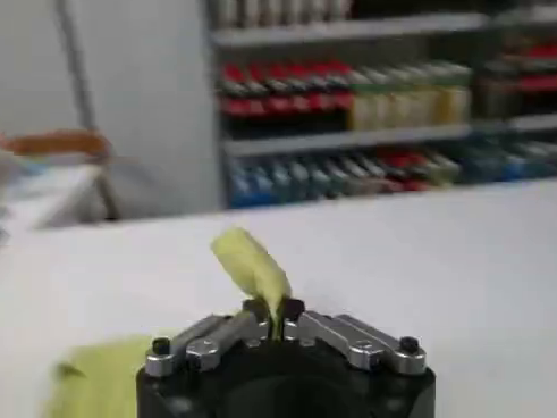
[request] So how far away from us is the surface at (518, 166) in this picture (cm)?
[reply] Depth: 151.3 centimeters.
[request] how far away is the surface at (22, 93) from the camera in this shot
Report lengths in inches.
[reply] Depth: 65.8 inches.
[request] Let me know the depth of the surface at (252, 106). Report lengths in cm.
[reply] It's 128.0 centimeters away.
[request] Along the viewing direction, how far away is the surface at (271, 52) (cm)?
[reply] It's about 153.0 centimeters away.
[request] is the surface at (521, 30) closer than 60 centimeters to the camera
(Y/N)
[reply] N
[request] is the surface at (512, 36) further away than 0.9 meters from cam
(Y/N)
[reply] Y
